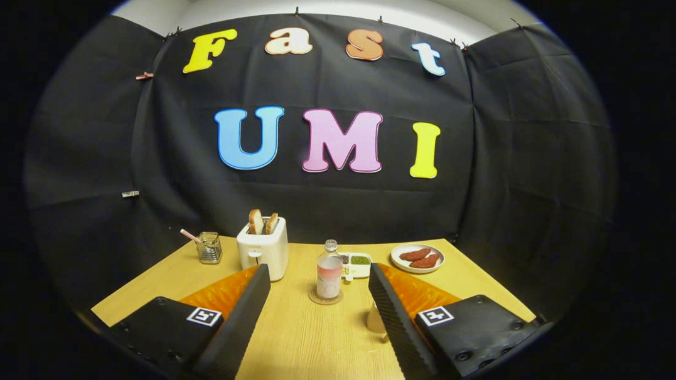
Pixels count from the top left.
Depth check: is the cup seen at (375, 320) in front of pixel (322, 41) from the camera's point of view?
Yes
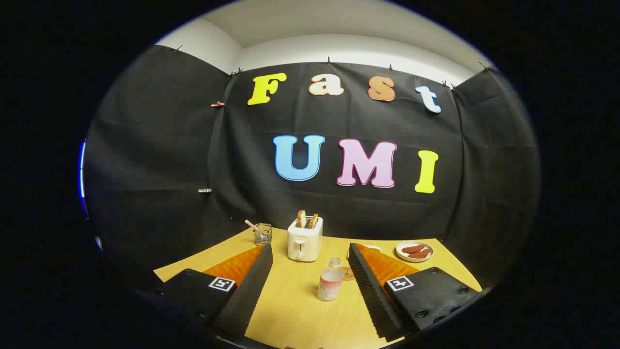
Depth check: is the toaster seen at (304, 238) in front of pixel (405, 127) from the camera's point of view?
Yes
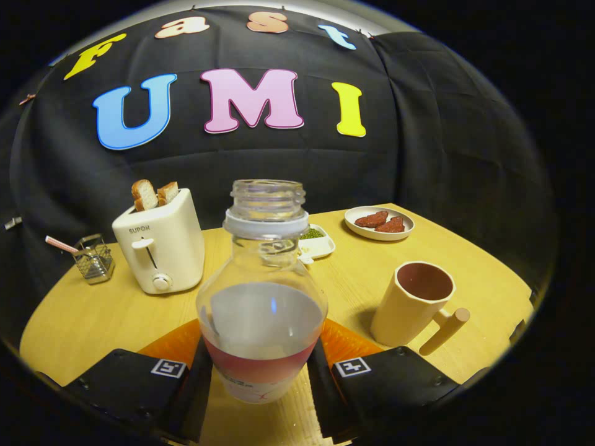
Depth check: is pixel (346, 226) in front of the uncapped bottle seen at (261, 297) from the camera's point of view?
No
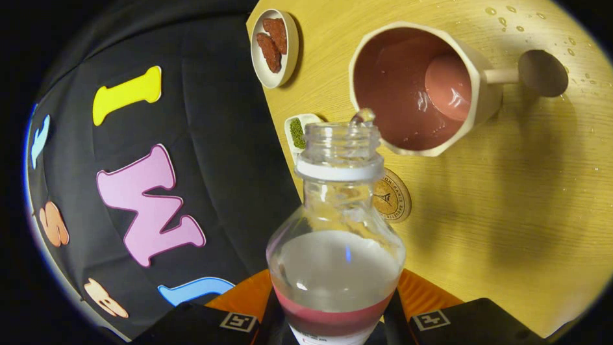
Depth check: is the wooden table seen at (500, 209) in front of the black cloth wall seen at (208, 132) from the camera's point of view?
Yes
